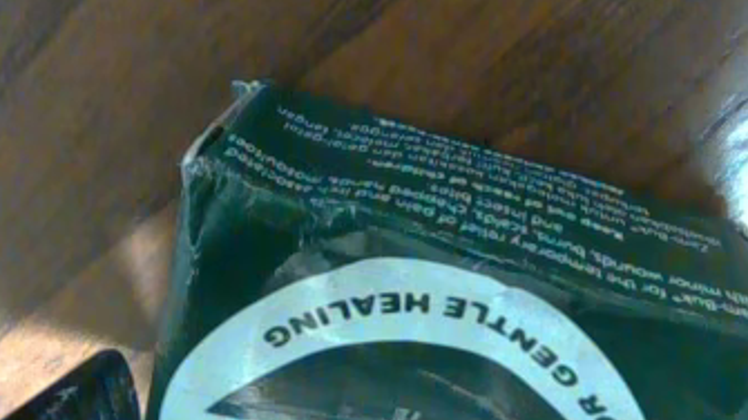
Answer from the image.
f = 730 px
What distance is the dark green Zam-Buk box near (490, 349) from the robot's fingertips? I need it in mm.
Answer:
27 millimetres
